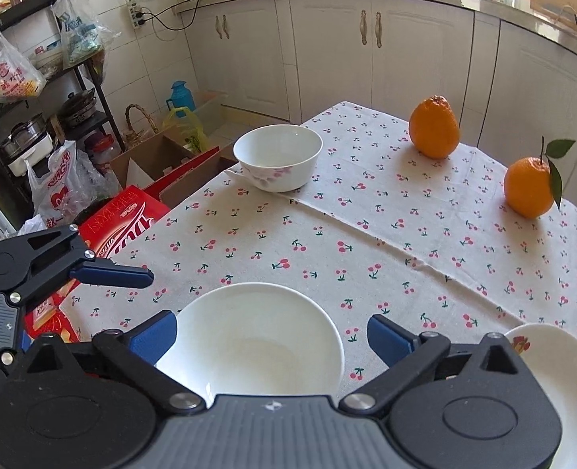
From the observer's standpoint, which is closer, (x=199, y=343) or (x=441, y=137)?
(x=199, y=343)

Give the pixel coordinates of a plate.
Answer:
[554, 380]

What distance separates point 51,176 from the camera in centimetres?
85.7

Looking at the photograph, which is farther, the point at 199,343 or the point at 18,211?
the point at 18,211

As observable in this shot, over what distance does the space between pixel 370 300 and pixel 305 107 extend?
1268 millimetres

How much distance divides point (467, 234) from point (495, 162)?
0.678ft

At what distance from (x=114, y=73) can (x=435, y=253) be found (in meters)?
1.76

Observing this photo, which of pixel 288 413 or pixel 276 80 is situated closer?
pixel 288 413

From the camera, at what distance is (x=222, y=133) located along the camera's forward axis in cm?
167.5

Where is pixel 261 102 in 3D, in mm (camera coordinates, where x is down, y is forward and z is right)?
(-724, 1508, -138)

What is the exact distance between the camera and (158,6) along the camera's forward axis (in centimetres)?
120.9

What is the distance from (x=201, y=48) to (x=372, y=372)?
1.86m

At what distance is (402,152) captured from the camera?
0.42 meters

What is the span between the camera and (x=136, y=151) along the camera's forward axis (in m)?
0.96

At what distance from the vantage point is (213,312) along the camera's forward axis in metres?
0.18

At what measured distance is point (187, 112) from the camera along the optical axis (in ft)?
3.93

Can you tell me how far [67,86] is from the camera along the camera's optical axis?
108.7 centimetres

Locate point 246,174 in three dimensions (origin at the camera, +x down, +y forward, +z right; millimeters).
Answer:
(-72, 347, -49)
